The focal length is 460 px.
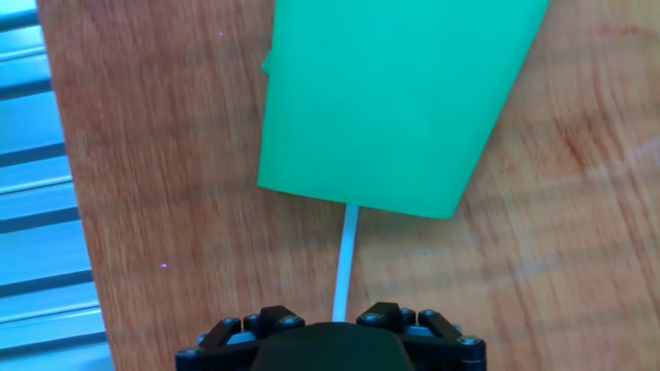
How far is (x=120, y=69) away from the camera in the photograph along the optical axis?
11.10 inches

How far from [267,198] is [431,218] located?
0.101 m

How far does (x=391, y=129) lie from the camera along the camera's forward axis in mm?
258

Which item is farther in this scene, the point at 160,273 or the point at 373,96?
the point at 160,273

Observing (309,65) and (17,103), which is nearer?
(309,65)

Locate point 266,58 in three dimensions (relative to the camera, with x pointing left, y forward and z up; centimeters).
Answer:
(4.0, 27.7, 8.0)

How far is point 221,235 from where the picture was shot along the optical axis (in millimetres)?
287

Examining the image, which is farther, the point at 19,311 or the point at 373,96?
the point at 19,311

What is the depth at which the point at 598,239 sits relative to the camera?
28.4cm

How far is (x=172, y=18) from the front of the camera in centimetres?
28.0

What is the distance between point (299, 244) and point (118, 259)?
0.370 ft

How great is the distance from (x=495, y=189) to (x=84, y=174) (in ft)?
0.824

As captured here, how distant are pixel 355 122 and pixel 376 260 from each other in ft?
0.286

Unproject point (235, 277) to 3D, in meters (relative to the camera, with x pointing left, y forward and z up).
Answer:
(0.061, 0.288, -0.053)

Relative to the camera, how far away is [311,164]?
25.7 centimetres

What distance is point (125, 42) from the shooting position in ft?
0.922

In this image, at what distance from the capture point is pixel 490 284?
0.286 metres

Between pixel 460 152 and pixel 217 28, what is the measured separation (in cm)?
16.1

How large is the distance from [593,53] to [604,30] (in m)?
0.015

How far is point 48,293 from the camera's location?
29.2 centimetres

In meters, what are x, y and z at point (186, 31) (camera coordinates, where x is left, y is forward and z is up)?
(0.089, 0.280, 0.096)
